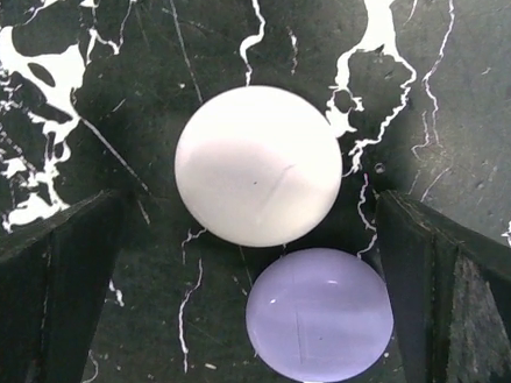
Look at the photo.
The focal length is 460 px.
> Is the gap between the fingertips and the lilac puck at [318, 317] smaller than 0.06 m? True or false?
true
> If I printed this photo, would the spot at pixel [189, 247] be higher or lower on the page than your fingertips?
lower
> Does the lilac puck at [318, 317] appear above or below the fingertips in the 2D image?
below
